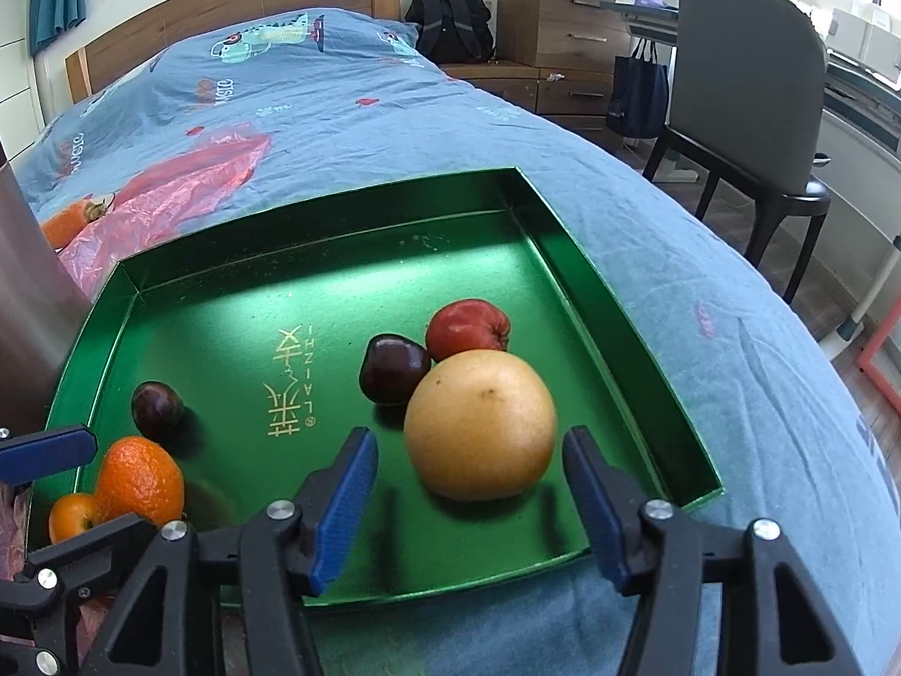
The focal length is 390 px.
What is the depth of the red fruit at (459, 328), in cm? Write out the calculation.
Physical size: about 3.5 cm
Edges: (425, 335), (510, 320)
Size in pixels = sqrt((510 - 425)^2 + (335 - 320)^2) = 86 px
Distance = focal length * physical size / size in pixels = 390 * 3.5 / 86 = 15.9 cm
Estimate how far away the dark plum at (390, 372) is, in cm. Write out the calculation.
Physical size: about 2.9 cm
Edges: (375, 403), (408, 338)
Size in pixels = sqrt((408 - 375)^2 + (403 - 338)^2) = 73 px
Distance = focal length * physical size / size in pixels = 390 * 2.9 / 73 = 15.5 cm
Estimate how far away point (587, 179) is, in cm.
28.9
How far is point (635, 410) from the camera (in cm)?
14.8
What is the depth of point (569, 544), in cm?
11.8
